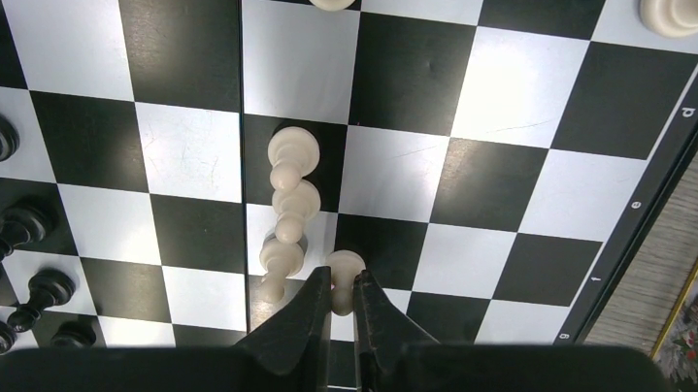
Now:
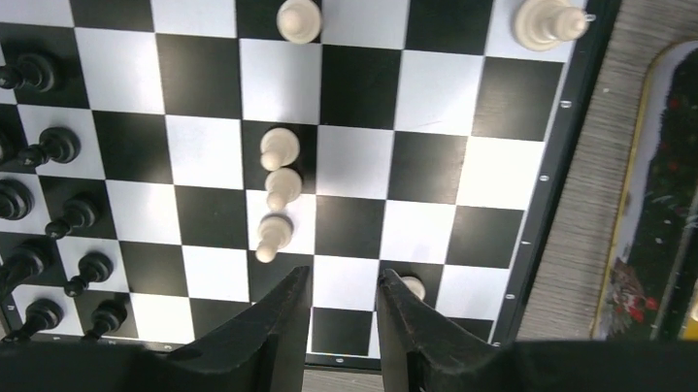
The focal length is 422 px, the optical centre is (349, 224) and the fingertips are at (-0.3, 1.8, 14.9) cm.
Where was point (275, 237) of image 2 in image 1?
[283, 268]
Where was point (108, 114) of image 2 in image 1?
[54, 98]
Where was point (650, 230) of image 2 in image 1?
out of view
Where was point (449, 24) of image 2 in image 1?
out of view
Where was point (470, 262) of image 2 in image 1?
[523, 298]
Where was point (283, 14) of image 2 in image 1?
out of view
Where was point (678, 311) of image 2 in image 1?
out of view
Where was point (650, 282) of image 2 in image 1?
out of view
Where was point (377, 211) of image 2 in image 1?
[415, 235]
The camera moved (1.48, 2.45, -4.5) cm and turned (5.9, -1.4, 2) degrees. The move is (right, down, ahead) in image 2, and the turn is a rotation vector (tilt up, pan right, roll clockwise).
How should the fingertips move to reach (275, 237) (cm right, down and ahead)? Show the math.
In image 1: (283, 268)
Lens distortion: small
Corrected for the turn = (283, 268) rotated by (-5.9, 1.4, -2) degrees = (295, 314)
Parallax in y = 314 − 237 = 77 px
Pixels from centre = 314 − 224 = 90 px
Depth = (focal length × move down − pixels from centre × move ahead) / parallax = (422 × 2.45 − 90 × (-4.5)) / 77 = (1033.9 − (-405)) / 77 = 1438.9 / 77 = 18.7 cm
Right of the camera = (x − centre x) × depth / focal length = (275 − 349) × 18.7 / 422 = -3.3 cm
Down from the camera = (y − centre y) × depth / focal length = (237 − 224) × 18.7 / 422 = 0.6 cm
Offset = (right, down, depth) − fingertips = (-3.3, 0.6, 18.7) − (-0.3, 1.8, 14.9) = (-3.0, -1.2, 3.8) cm
Would closing now pinch that exact spot? no
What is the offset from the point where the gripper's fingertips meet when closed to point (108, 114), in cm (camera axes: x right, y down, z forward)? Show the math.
In image 1: (54, 98)
Lens distortion: small
Corrected for the turn = (54, 98) rotated by (-5.9, 1.4, -2) degrees = (72, 155)
Parallax in y = 155 − 114 = 41 px
Pixels from centre = 155 − 224 = -69 px
Depth = (focal length × move down − pixels from centre × move ahead) / parallax = (422 × 2.45 − (-69) × (-4.5)) / 41 = (1033.9 − 310.5) / 41 = 723.4 / 41 = 17.6 cm
Right of the camera = (x − centre x) × depth / focal length = (108 − 349) × 17.6 / 422 = -10.1 cm
Down from the camera = (y − centre y) × depth / focal length = (114 − 224) × 17.6 / 422 = -4.6 cm
Offset = (right, down, depth) − fingertips = (-10.1, -4.6, 17.6) − (-0.3, 1.8, 14.9) = (-9.8, -6.4, 2.7) cm
Would closing now pinch that exact spot? no
